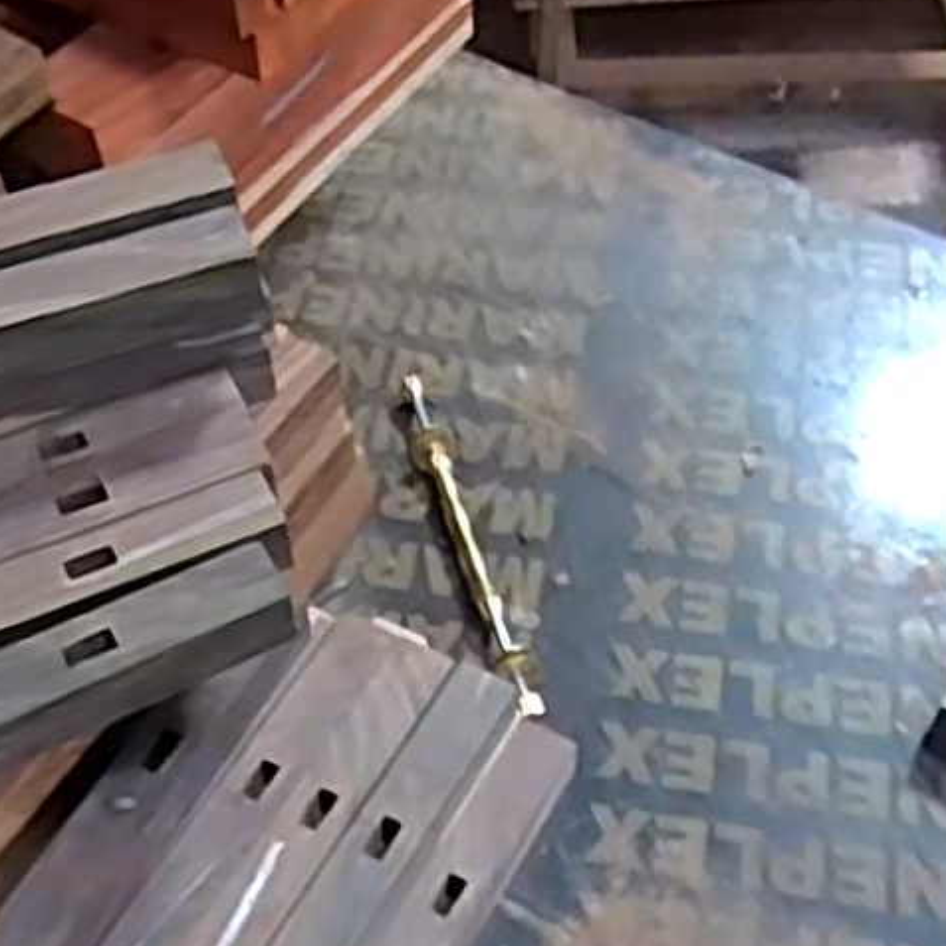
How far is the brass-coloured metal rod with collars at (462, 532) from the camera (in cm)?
74.1
